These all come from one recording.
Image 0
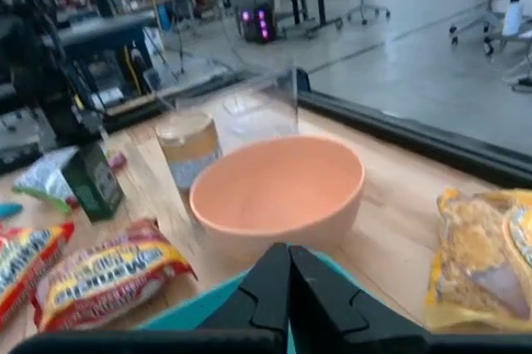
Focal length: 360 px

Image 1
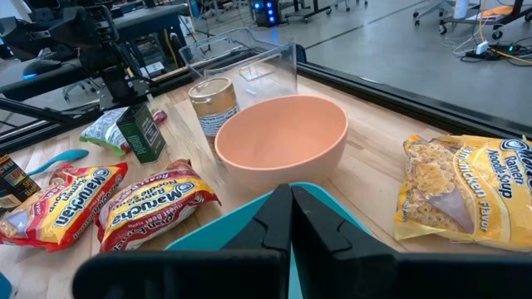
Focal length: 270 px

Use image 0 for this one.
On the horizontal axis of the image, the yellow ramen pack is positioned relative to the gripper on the right.
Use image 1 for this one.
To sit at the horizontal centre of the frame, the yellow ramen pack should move left.
